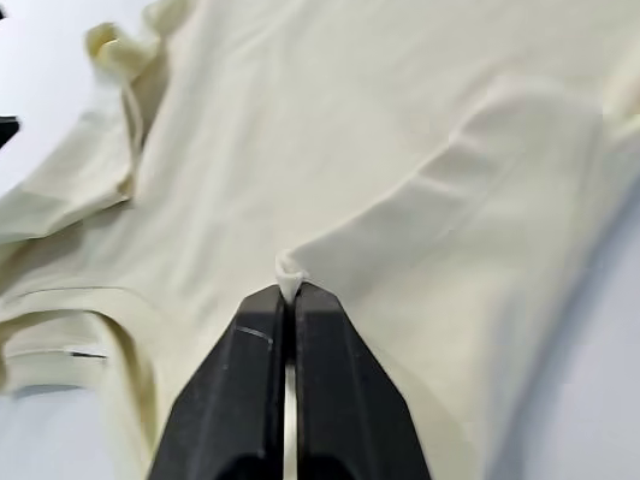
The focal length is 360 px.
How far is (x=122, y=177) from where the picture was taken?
202mm

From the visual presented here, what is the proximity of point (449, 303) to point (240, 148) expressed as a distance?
5.27 inches

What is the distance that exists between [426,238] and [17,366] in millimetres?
195

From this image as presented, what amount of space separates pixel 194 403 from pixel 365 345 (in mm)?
33

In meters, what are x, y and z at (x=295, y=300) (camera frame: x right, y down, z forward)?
(-0.006, 0.015, 0.087)

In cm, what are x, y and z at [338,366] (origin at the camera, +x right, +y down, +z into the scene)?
(0.3, 2.3, 6.4)

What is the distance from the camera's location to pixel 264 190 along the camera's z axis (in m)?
0.17

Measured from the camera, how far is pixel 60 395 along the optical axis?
155 millimetres

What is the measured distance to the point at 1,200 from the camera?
200 millimetres

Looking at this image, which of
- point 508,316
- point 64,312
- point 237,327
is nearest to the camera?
point 237,327

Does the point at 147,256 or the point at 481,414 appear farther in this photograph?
the point at 147,256

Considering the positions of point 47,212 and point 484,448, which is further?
point 47,212

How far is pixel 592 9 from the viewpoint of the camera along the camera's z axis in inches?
6.22

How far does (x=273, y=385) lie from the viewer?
6.0 centimetres

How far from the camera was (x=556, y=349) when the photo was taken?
10.4 centimetres

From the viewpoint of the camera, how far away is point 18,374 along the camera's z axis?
16.2cm

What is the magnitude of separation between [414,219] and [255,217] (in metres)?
0.07

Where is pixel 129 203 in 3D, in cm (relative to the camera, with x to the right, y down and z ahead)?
(-10.6, -2.0, 19.9)

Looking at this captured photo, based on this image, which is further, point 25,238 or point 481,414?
point 25,238

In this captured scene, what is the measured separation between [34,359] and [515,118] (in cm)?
22.8

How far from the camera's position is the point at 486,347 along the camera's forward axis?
0.10 metres

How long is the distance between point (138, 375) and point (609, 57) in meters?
0.21

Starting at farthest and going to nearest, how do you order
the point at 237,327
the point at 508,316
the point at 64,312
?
the point at 64,312
the point at 508,316
the point at 237,327
